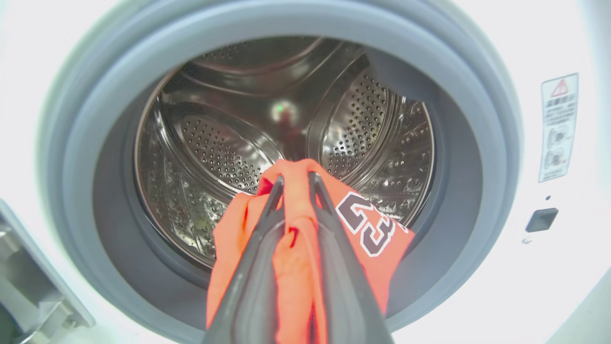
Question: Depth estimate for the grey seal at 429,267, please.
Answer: Looks like 24.1 cm.

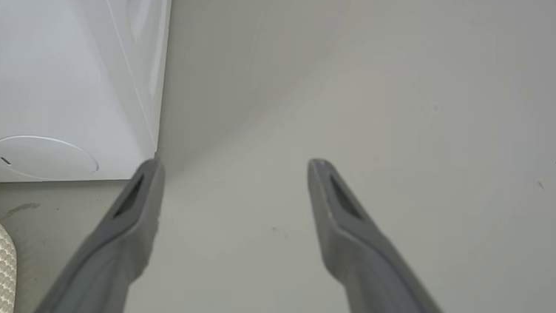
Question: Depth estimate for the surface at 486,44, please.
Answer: Looks like 70.0 cm.

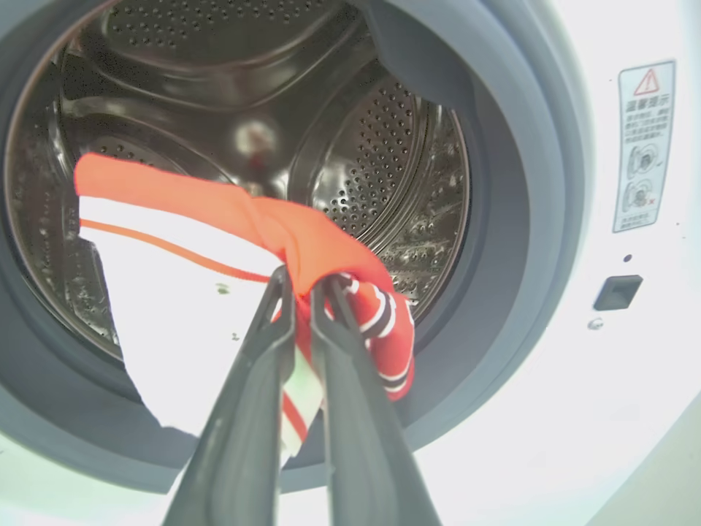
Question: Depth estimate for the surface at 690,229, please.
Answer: Looks like 20.1 cm.

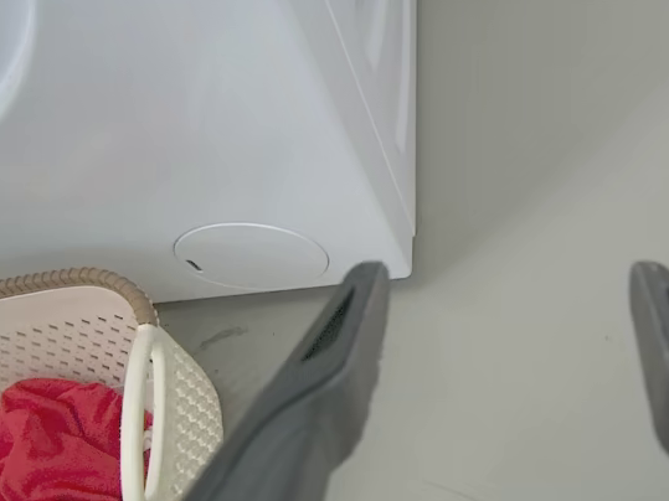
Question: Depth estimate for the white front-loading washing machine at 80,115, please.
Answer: Looks like 37.9 cm.

